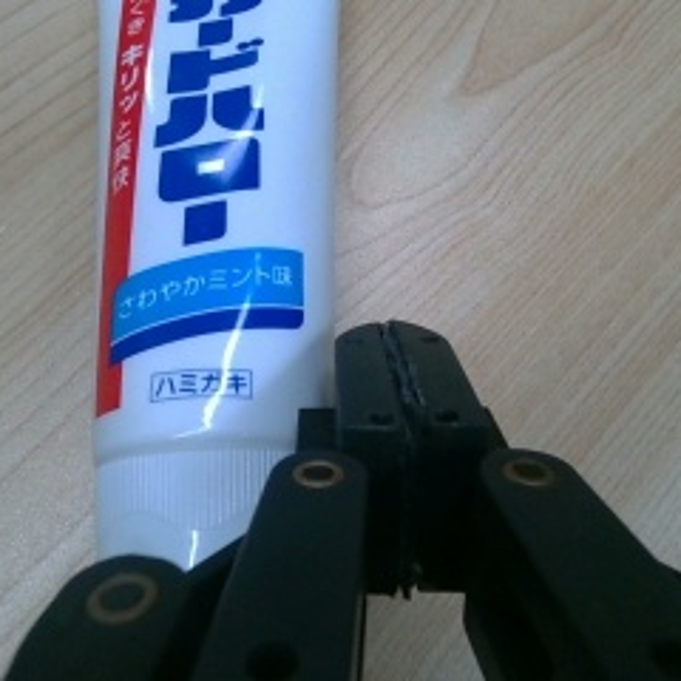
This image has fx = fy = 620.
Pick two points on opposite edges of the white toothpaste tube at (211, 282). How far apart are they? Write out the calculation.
True size ≈ 3.7 cm
Endpoints: (102, 281), (329, 284)
Size in the image = √((329 − 102)² + (284 − 281)²) = 227 px
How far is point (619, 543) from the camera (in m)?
0.059
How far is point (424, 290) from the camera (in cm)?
13.7
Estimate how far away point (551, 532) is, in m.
0.061
